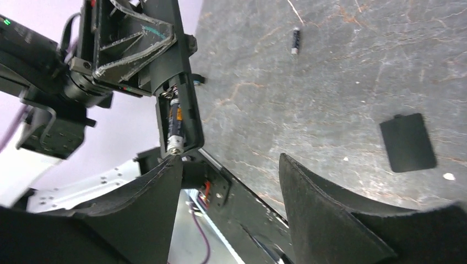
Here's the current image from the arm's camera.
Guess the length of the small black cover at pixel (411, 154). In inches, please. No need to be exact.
approximately 2 inches
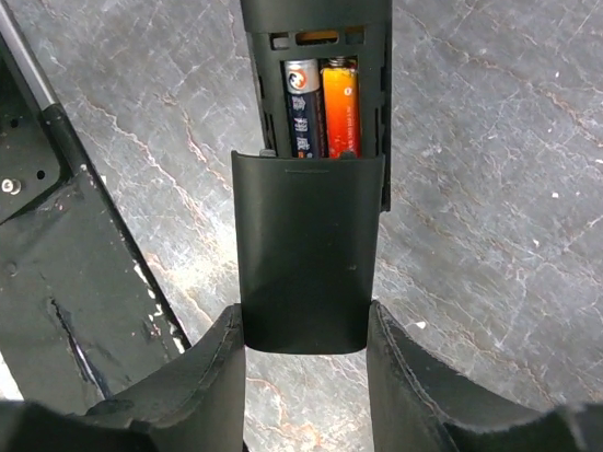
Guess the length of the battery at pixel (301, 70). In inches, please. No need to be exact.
approximately 1 inch
